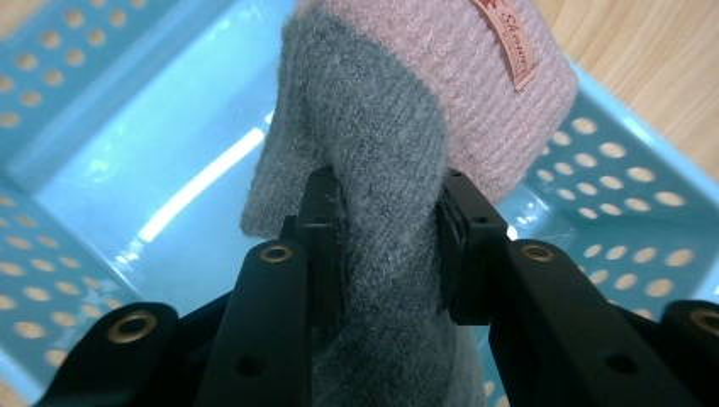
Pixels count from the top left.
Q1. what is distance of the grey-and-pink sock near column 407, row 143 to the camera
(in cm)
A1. ~9.2 cm

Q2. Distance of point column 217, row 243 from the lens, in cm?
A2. ~20.6 cm

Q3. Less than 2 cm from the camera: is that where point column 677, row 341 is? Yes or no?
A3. no

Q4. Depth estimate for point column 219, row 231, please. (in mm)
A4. ~206 mm

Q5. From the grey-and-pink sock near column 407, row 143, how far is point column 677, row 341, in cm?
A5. ~6.3 cm

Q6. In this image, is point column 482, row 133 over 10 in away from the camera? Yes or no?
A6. no

